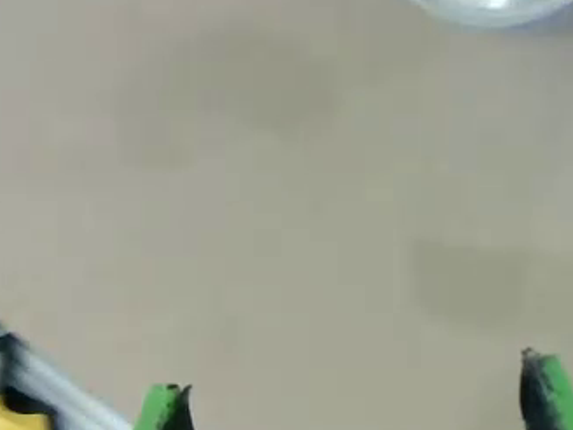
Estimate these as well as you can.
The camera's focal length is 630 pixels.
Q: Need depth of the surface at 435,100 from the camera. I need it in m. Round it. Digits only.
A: 0.25
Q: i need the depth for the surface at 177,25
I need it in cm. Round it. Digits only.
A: 29
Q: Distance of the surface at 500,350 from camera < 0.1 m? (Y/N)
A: N
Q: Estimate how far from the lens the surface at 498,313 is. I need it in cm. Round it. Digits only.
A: 26
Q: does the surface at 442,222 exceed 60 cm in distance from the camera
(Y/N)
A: N
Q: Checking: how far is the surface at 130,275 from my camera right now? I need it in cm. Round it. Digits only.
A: 35
